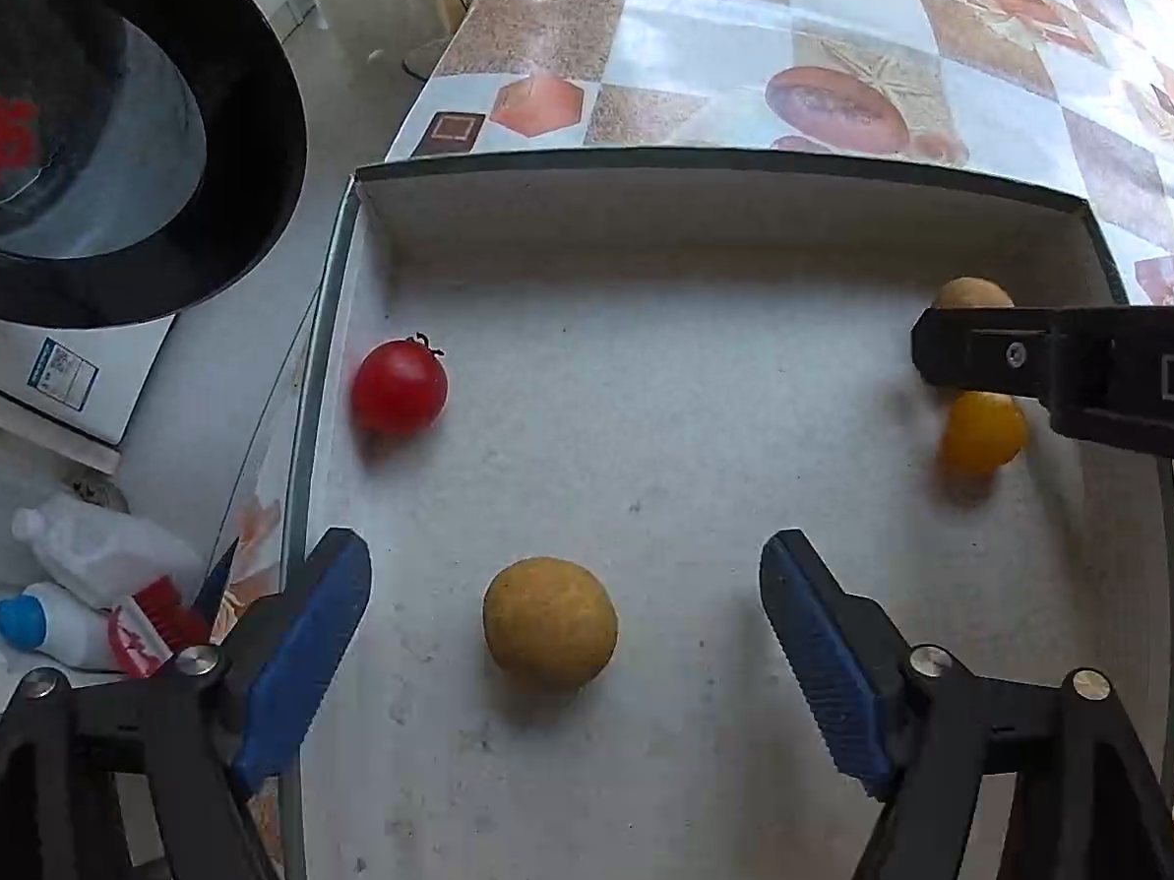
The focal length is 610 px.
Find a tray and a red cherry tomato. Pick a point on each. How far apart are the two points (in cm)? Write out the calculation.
Tray: at (675, 339), depth ~ 15.0 cm
Red cherry tomato: at (401, 383), depth ~ 13.3 cm
Difference in the image plane ~ 6.5 cm
Depth difference = 15.0 - 13.3 = 1.7 cm
Straight-line distance = sqrt(difference in the image plane**2 + depth difference**2) = sqrt(6.5**2 + 1.7**2) = 6.7 cm
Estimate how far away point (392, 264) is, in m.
0.16
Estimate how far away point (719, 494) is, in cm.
13.5
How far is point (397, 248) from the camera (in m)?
0.15
